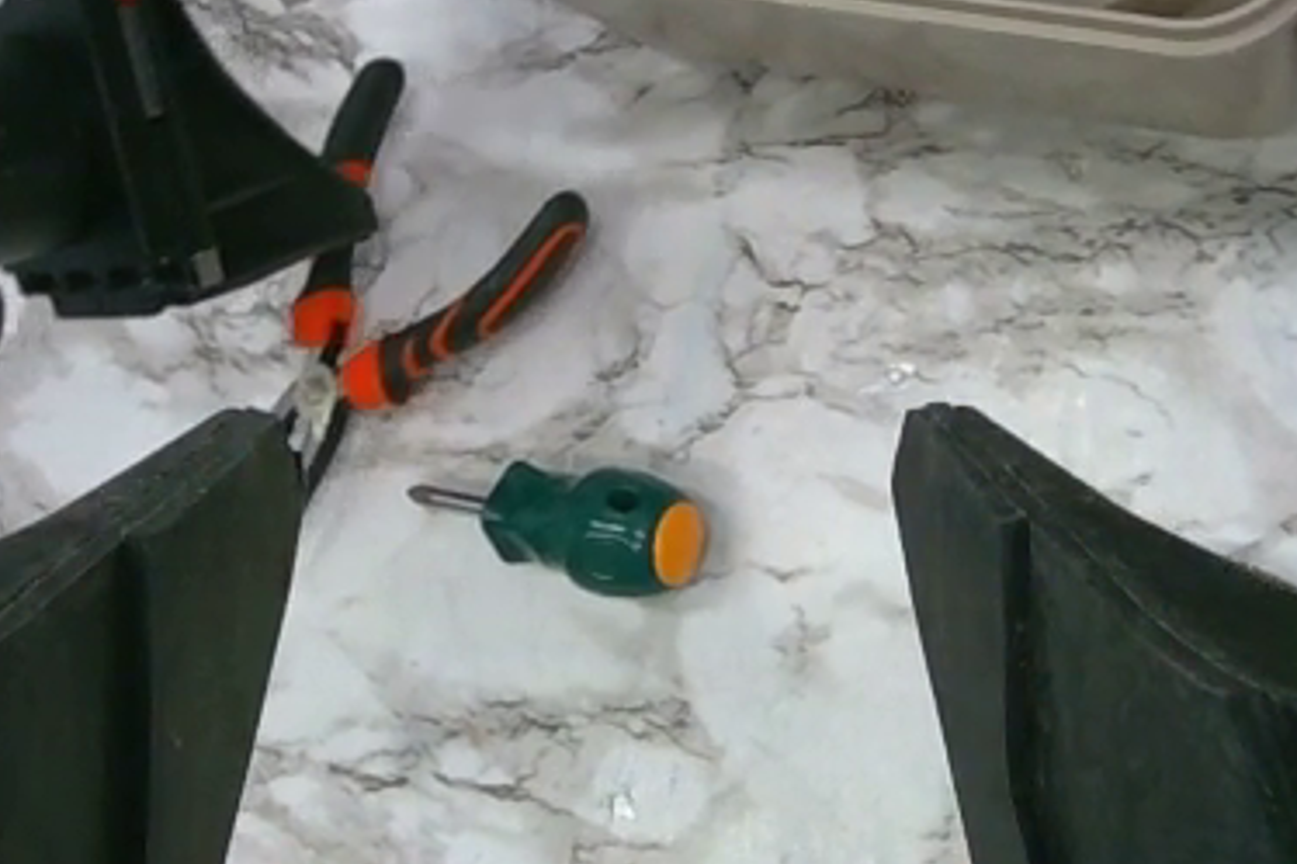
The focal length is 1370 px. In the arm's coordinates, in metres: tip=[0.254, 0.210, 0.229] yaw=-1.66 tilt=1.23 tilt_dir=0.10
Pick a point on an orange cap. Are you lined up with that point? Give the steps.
Orange cap: pixel (681, 543)
Spot straight below the gripper: (1058, 580)
Gap right in the picture ≈ -0.092 m
Gap up in the picture ≈ 0.013 m
Picture right, in the arm's axes = (cos(yaw), sin(yaw)) = (cos(-1.66), sin(-1.66)) = (-0.089, -0.996)
Picture up, in the arm's axes = (-sin(yaw), cos(yaw)) = (0.996, -0.089)
Move = gap right * picture right + gap up * picture up = -0.092 * (-0.089, -0.996) + 0.013 * (0.996, -0.089) = (0.021, 0.090) m
Goal = tip + move = (0.254, 0.210) + (0.021, 0.090) = (0.275, 0.300) m
Length of the move = sqrt(0.021^2 + 0.090^2) = 0.092 m
Lined up (within 0.02 m)? 0.092 >= 0.02, so no
